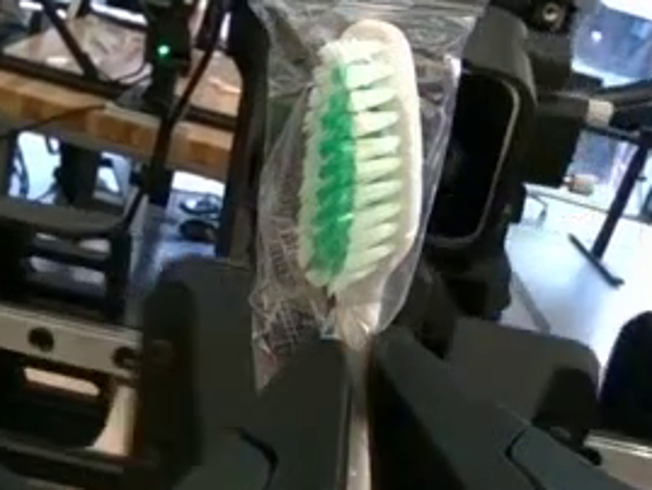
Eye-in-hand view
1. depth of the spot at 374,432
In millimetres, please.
96 millimetres
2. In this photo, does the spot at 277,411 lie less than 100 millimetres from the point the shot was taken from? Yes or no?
yes
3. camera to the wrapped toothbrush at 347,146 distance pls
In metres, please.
0.110 metres
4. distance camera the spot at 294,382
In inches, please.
3.4 inches
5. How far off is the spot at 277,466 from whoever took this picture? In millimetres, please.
68 millimetres
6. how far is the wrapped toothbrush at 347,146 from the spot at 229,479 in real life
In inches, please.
2.2 inches
